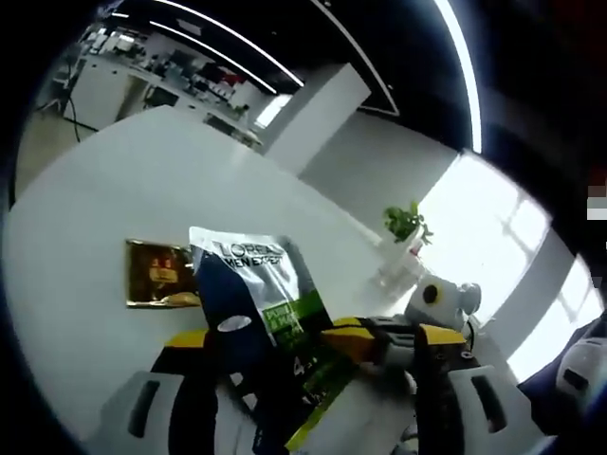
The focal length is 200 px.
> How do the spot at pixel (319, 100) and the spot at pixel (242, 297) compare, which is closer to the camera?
The spot at pixel (242, 297).
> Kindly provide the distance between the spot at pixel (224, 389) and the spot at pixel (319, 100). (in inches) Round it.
Roughly 126 inches.
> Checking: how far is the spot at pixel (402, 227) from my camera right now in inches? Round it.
Roughly 43 inches.
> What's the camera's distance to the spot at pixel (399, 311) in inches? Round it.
Roughly 18 inches.
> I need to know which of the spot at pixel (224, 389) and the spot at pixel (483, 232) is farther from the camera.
The spot at pixel (483, 232).
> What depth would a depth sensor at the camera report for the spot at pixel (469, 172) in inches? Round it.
Roughly 81 inches.
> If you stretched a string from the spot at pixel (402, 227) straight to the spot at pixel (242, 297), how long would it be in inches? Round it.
Roughly 45 inches.
